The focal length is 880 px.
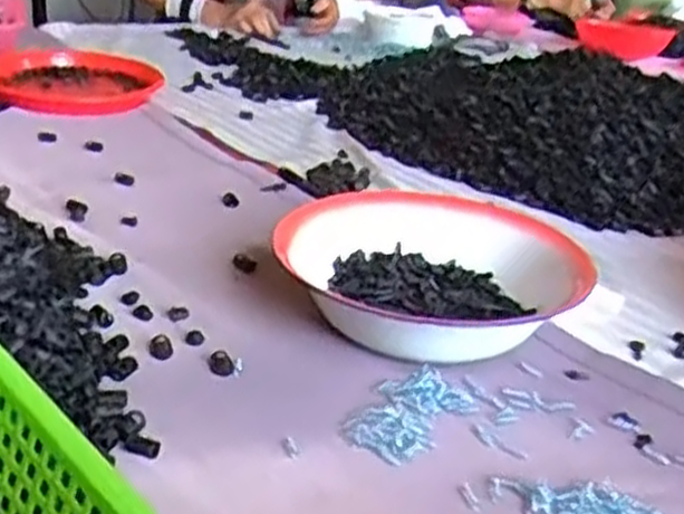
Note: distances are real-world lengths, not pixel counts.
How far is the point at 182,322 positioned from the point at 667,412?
38.4 centimetres

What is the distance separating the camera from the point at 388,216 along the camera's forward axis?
827 mm

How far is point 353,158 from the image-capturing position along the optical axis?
3.868ft

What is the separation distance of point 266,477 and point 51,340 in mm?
191

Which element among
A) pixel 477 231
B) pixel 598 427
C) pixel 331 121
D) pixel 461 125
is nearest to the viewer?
pixel 598 427

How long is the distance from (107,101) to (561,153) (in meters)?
0.700

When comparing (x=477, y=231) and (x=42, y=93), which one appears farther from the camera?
(x=42, y=93)

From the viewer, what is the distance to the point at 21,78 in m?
1.400

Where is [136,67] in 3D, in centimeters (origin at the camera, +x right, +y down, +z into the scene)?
(-34.9, -32.3, 152.1)

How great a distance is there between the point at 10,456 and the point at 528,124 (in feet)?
3.058

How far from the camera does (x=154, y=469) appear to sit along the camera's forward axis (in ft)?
1.736

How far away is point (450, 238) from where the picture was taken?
0.831m

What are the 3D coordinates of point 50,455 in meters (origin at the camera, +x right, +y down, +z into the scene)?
(-0.133, 0.091, 0.411)

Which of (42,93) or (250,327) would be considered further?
(42,93)

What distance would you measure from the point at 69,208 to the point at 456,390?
1.527 ft

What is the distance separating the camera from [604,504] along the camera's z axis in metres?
0.541

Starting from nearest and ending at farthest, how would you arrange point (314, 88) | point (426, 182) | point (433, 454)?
point (433, 454) < point (426, 182) < point (314, 88)

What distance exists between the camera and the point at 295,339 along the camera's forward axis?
70.6cm

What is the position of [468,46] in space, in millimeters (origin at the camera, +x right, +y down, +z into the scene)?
(349, -582, 2422)

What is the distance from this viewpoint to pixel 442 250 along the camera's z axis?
0.835 meters

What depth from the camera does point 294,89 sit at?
5.102 feet

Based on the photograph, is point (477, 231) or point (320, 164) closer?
point (477, 231)

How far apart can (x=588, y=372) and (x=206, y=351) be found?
30.1 cm
